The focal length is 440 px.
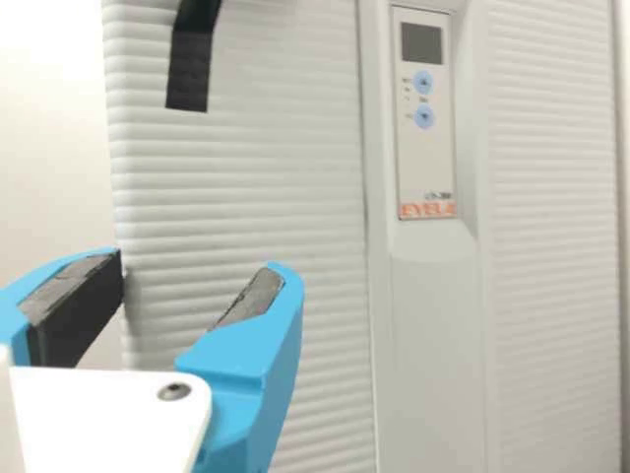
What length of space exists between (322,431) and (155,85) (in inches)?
9.08

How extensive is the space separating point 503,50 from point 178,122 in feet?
0.81

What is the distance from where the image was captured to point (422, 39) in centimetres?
30.4

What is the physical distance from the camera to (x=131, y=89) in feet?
0.76

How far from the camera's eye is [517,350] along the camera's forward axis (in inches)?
13.92

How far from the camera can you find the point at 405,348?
1.011 feet

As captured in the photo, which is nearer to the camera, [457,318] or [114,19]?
[114,19]

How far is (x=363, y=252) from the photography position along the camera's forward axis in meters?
0.29

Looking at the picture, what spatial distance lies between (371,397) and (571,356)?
0.20 meters

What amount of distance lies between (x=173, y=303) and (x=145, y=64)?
0.13m

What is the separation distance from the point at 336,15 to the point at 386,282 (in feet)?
0.56

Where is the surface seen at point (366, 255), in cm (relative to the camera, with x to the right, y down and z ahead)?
(3.4, 1.3, 29.3)

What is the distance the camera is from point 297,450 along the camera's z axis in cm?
28.4

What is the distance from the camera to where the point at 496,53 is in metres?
0.33

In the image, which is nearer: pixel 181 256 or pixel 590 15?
pixel 181 256

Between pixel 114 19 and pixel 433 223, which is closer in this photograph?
pixel 114 19

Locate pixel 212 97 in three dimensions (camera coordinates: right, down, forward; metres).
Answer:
(-0.057, -0.077, 0.248)

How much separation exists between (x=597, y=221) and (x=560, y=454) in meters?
0.20

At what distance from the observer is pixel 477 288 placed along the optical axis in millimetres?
333

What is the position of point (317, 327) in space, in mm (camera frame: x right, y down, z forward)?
(2, 58, 282)

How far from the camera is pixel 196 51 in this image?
243 millimetres
